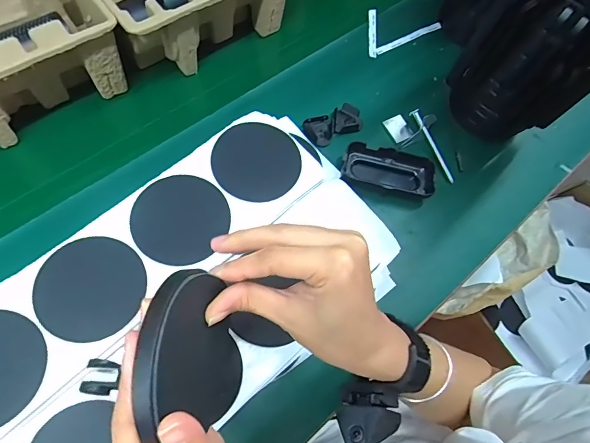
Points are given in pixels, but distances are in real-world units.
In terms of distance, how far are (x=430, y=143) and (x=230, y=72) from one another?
11.53 inches

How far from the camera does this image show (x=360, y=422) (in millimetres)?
287

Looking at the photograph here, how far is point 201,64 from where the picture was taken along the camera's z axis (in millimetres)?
537

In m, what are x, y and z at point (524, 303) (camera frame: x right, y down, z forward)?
(0.561, 0.200, 0.983)

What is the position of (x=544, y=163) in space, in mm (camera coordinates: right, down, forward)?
(335, -78, 538)

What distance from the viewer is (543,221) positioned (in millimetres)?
851

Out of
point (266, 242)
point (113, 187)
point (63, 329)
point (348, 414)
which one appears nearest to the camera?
point (266, 242)

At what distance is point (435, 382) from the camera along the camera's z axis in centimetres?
35.3

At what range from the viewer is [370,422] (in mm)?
284

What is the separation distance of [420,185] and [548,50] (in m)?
0.183

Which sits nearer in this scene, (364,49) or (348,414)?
(348,414)

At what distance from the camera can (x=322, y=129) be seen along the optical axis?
1.648 feet

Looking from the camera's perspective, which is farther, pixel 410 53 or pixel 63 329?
pixel 410 53

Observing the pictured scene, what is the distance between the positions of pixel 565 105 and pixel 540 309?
68.4 centimetres

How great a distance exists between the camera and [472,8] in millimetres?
536

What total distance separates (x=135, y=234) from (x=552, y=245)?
0.875 meters

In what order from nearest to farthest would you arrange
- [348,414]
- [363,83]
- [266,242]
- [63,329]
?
[266,242] → [348,414] → [63,329] → [363,83]

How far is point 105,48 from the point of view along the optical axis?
0.432 m

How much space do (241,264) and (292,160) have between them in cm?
21.7

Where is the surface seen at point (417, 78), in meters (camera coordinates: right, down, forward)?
(0.173, -0.202, 0.569)

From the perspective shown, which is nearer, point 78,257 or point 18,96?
point 78,257

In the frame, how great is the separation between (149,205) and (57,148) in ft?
0.618

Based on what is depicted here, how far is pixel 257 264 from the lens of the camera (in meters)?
0.237
